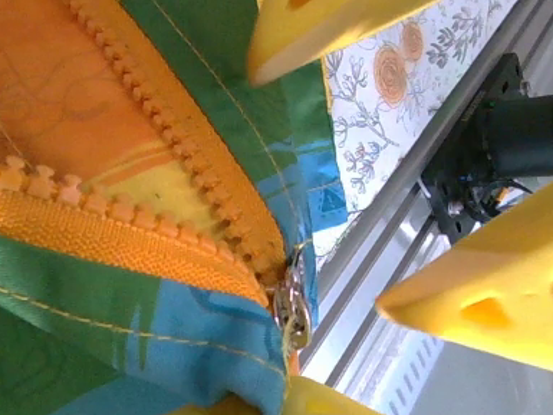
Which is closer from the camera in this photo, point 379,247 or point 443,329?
point 443,329

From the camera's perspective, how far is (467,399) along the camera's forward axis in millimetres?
449

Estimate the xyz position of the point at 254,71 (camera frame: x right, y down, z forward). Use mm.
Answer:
(-3, -22, 90)

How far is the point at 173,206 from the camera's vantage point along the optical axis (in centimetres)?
9.5

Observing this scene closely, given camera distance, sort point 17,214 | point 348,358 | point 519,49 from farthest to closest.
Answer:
point 519,49 > point 348,358 > point 17,214

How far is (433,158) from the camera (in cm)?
40.9

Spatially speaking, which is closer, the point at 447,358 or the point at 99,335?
the point at 99,335

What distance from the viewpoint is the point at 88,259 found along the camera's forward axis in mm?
72

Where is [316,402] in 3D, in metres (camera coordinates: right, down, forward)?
(0.006, 0.028, 0.081)

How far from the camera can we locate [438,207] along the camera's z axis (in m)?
0.406

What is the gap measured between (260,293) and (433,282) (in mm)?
27

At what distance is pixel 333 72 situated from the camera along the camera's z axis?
32.5 cm

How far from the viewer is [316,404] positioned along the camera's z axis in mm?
81

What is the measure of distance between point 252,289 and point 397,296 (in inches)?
0.94

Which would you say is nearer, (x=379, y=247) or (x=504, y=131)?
(x=379, y=247)

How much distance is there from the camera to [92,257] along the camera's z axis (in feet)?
0.237

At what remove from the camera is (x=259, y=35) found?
0.285ft

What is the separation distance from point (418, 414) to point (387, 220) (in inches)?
5.59

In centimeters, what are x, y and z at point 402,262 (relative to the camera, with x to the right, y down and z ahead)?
(8.5, 3.7, 37.9)

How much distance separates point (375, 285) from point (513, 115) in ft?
0.591

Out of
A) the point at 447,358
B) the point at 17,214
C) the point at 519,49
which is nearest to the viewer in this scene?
the point at 17,214

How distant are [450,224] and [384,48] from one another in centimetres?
13.9
